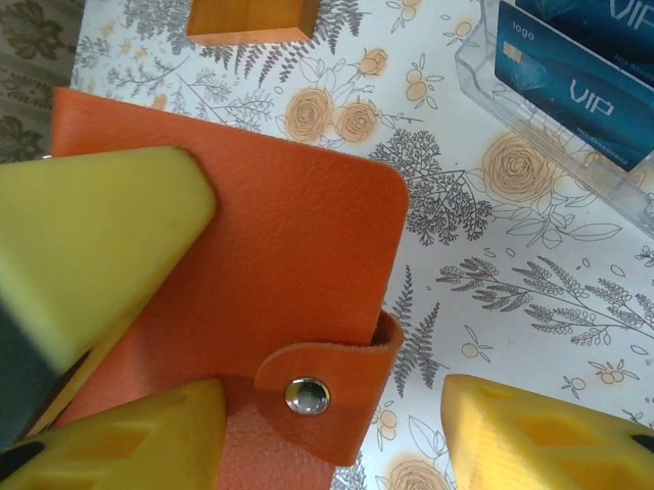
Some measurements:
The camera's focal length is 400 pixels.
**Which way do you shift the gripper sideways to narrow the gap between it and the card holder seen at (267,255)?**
left

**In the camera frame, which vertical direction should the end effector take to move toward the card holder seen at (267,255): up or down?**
up

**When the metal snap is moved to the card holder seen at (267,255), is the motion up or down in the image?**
up

